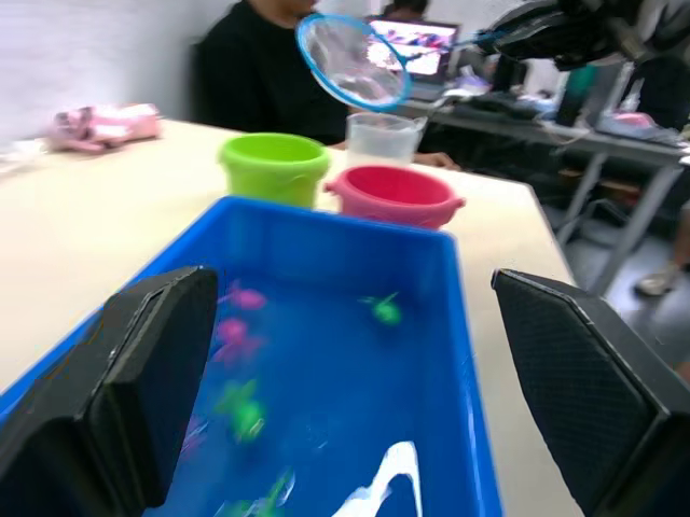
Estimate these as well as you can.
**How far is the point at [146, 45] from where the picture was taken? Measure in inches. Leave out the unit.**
32

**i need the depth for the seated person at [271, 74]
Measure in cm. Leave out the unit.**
93

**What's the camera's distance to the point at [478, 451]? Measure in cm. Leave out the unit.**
15

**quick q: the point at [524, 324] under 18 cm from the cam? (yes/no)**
Yes

